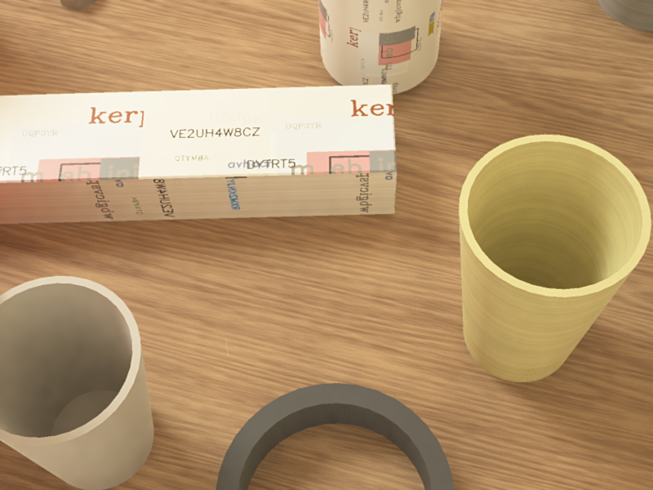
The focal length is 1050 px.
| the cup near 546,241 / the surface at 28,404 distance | 22 cm |
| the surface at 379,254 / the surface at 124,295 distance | 12 cm |
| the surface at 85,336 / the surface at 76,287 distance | 4 cm |
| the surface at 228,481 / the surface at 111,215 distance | 15 cm |
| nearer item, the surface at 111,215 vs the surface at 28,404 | The surface at 28,404 |
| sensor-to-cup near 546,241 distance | 44 cm |
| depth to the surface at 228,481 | 41 cm |
